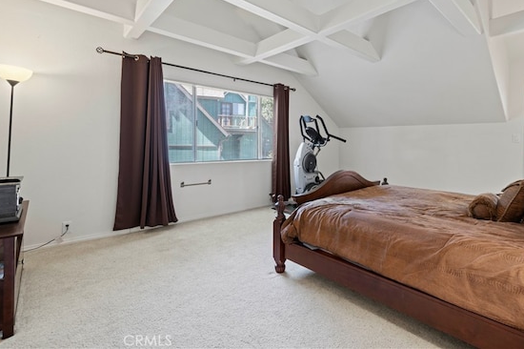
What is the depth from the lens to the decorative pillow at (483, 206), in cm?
191.8
